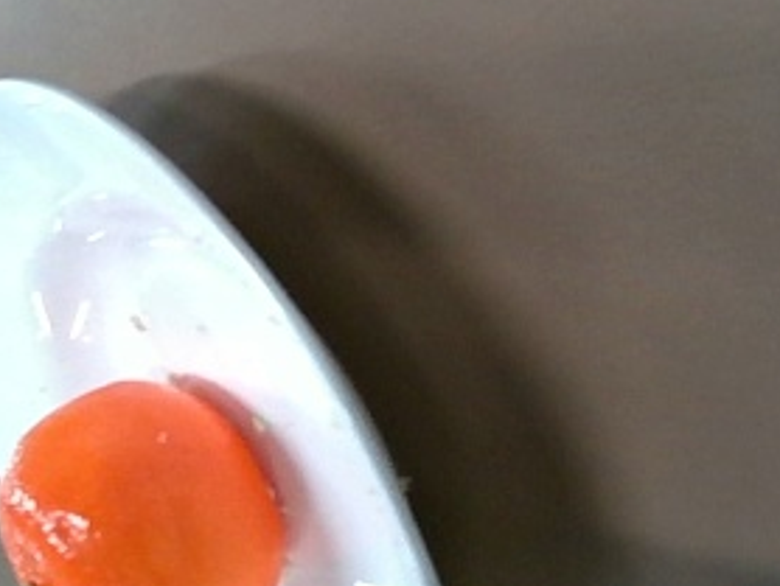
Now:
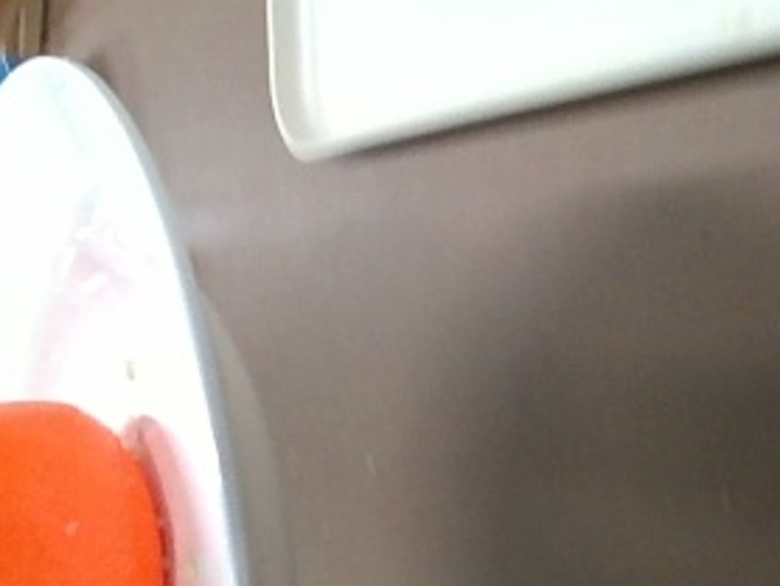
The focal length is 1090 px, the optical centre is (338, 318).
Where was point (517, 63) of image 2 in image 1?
out of view
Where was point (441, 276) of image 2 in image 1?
out of view
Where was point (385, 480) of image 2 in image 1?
out of view
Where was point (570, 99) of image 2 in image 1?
out of view
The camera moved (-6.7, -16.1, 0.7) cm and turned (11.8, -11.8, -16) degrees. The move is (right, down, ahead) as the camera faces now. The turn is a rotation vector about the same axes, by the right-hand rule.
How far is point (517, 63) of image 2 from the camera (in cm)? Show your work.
Match in image 1: out of view, so can't triangulate
Depth ≈ 28.8 cm
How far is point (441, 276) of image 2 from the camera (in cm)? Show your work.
Match in image 1: out of view, so can't triangulate
Depth ≈ 33.9 cm
